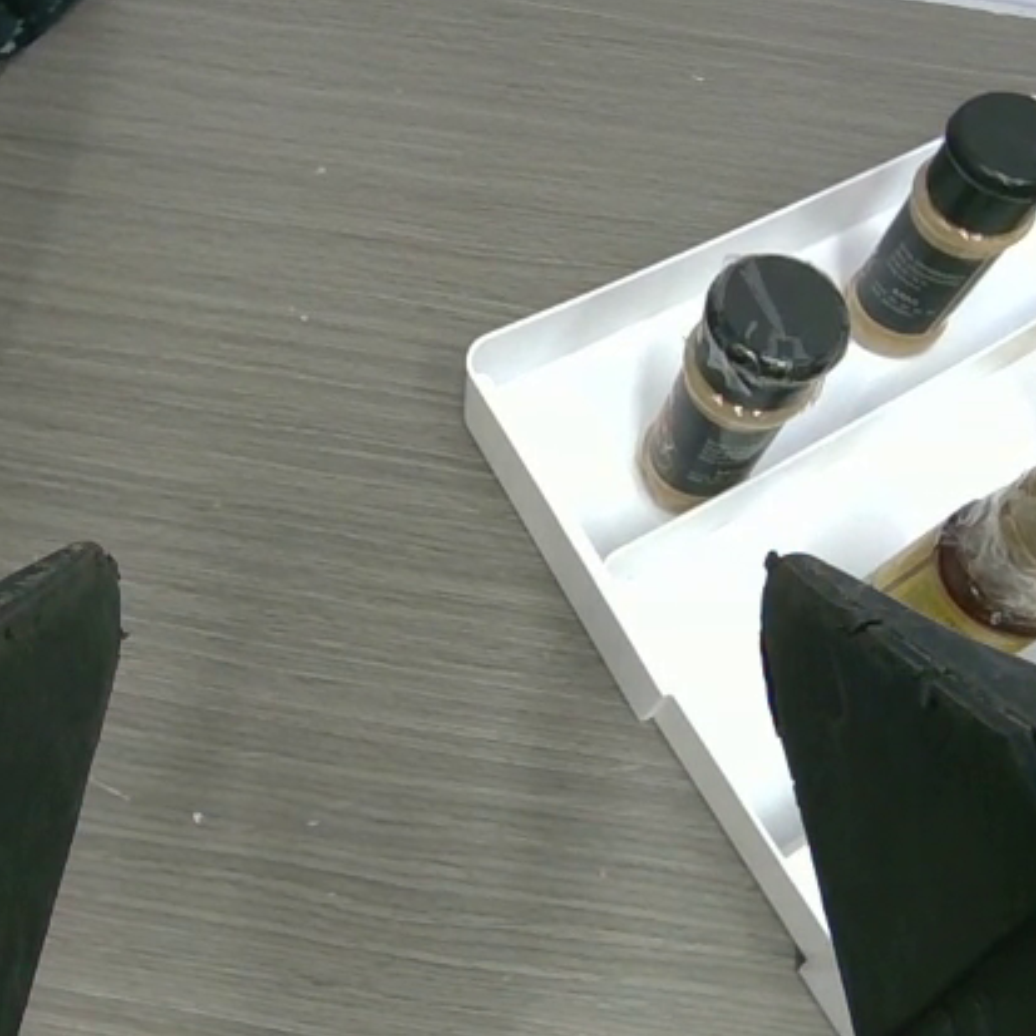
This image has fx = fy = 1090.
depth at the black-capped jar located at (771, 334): 0.299 metres
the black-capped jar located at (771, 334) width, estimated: 0.037 metres
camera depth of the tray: 0.405 metres
